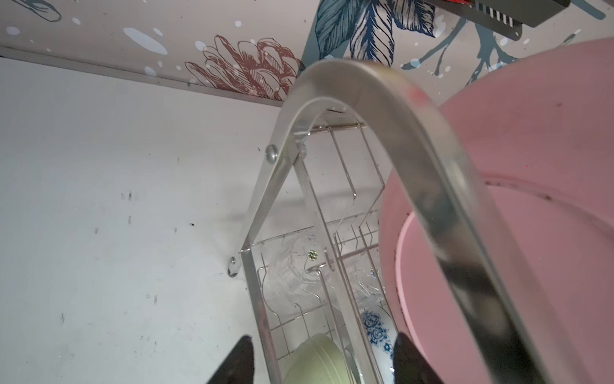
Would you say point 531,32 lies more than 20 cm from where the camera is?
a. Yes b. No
a. Yes

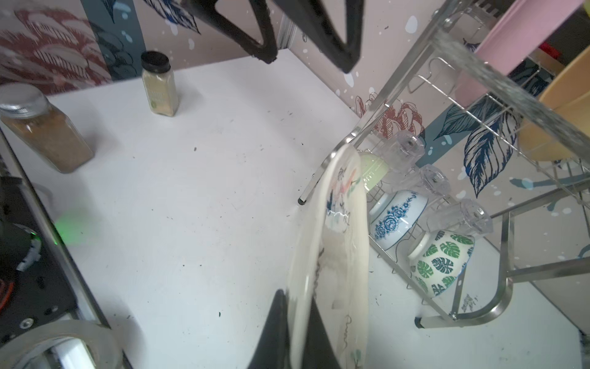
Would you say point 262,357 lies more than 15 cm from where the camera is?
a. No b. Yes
a. No

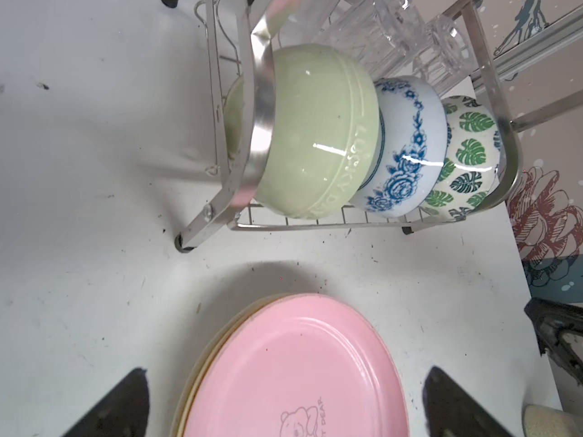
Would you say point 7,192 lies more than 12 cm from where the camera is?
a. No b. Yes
b. Yes

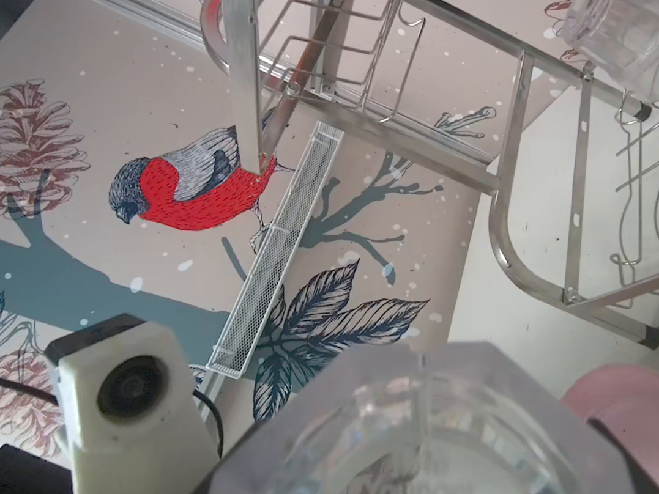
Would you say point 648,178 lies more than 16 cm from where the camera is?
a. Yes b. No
a. Yes

